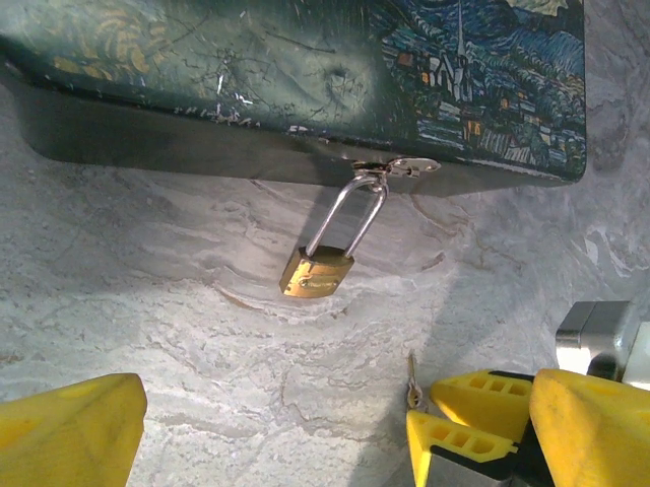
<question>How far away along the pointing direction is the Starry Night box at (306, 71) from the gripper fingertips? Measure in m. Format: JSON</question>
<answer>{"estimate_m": 0.05}</answer>
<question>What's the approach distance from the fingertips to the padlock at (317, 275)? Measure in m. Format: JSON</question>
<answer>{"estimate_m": 0.10}</answer>
